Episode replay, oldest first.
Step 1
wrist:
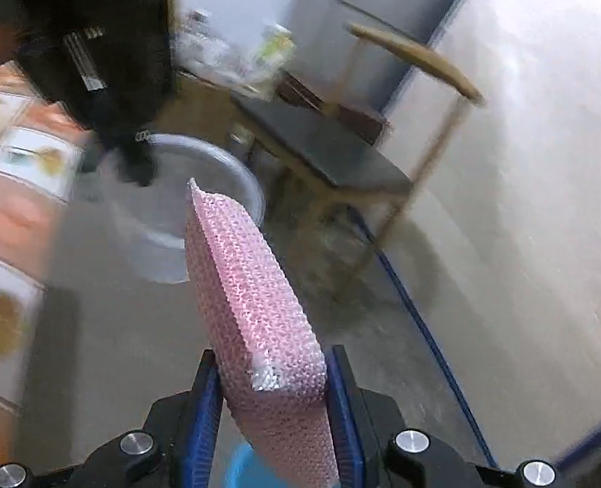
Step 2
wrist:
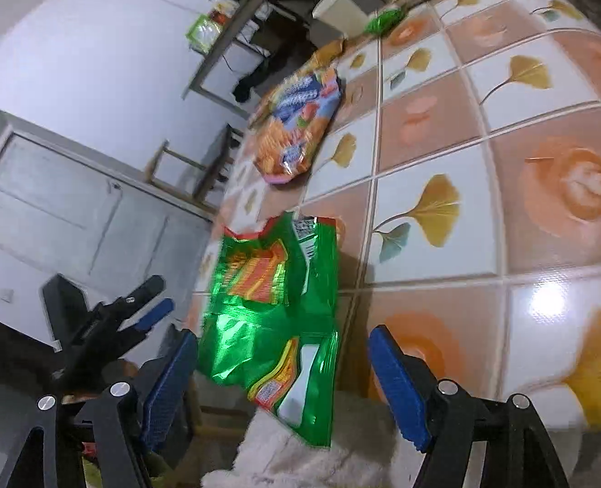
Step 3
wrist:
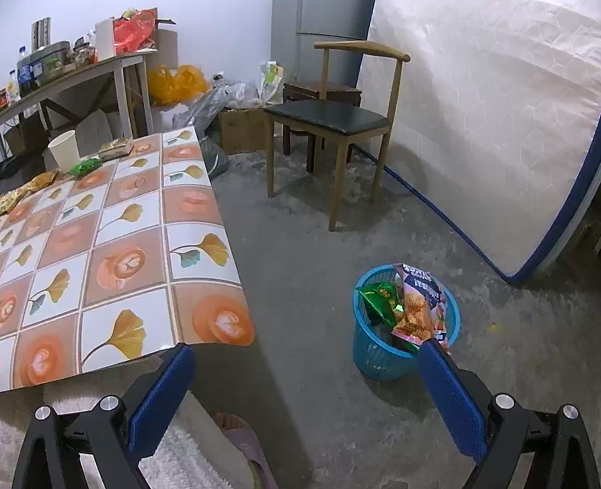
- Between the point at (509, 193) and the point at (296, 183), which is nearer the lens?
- The point at (509, 193), by the look of it.
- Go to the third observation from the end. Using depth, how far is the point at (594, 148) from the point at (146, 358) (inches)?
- About 48 in.
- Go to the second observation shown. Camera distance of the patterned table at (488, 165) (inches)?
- 6 in from the camera.
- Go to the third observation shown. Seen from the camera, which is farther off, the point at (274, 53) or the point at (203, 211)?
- That would be the point at (274, 53).
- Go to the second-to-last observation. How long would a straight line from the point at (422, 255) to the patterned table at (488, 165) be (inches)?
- The distance is about 3 in.
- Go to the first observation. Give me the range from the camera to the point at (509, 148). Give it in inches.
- Estimated at 47 in.
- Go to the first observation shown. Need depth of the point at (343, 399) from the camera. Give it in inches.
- Somewhere near 4 in.
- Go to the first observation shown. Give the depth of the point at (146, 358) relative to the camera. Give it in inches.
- It's roughly 31 in from the lens.
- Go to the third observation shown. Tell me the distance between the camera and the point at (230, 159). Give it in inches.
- It's 62 in away.
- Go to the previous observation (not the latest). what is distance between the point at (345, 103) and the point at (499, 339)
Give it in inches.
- Somewhere around 12 in.
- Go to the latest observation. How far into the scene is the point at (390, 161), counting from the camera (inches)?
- It's 59 in away.
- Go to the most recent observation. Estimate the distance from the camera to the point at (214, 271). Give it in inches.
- Its depth is about 11 in.
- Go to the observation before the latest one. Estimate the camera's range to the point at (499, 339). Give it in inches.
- The point at (499, 339) sits about 4 in away.
